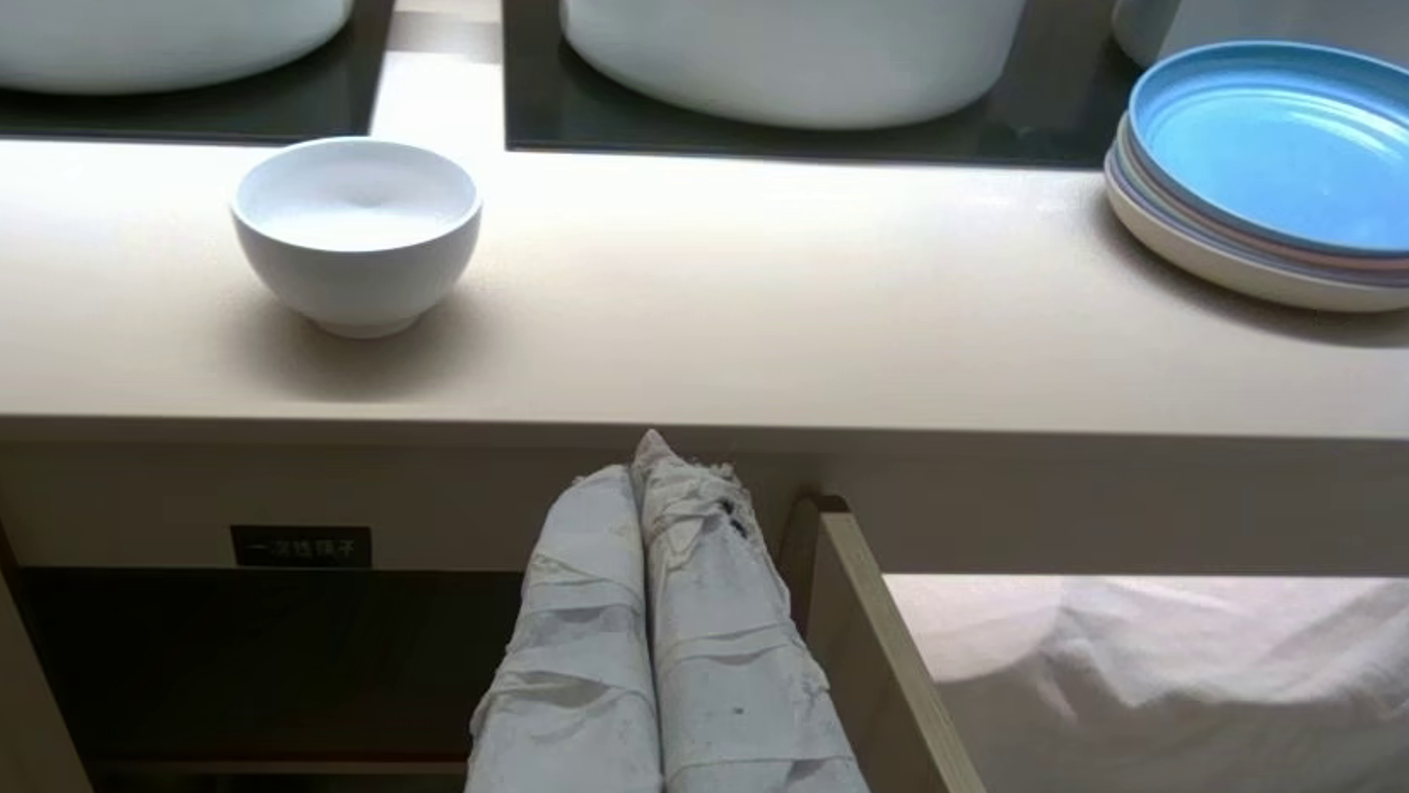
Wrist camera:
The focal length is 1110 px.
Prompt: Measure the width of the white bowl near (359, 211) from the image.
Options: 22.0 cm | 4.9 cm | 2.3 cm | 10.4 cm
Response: 10.4 cm

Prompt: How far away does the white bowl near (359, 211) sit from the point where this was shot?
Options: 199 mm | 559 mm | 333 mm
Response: 559 mm

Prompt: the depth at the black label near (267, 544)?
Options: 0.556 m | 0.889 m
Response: 0.556 m

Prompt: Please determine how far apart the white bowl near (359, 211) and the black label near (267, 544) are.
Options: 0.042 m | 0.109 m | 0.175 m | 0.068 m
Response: 0.175 m

